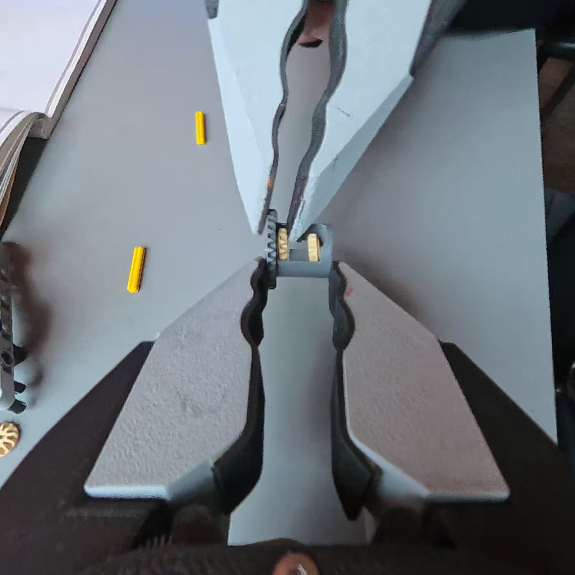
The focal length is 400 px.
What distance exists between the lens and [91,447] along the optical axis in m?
0.07

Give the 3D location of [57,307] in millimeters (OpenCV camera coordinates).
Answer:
(-104, 10, 185)

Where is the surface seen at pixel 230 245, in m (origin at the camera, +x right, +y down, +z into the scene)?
(-0.028, -0.020, 0.199)

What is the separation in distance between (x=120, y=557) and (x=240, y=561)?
0.051 feet

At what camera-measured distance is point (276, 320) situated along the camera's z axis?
7.09 inches

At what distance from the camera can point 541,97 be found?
1.22 metres

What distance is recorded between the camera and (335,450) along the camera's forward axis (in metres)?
0.08

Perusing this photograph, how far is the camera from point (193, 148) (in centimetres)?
22.8

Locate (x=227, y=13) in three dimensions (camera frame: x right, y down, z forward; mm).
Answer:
(-17, -78, 118)

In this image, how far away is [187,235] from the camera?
7.97 inches

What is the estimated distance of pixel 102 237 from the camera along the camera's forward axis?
203mm

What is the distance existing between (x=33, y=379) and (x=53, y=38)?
22.7cm

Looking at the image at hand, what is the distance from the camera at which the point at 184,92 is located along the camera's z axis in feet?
0.82

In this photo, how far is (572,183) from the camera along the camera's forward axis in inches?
42.15

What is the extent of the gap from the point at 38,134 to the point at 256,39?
6.76 inches
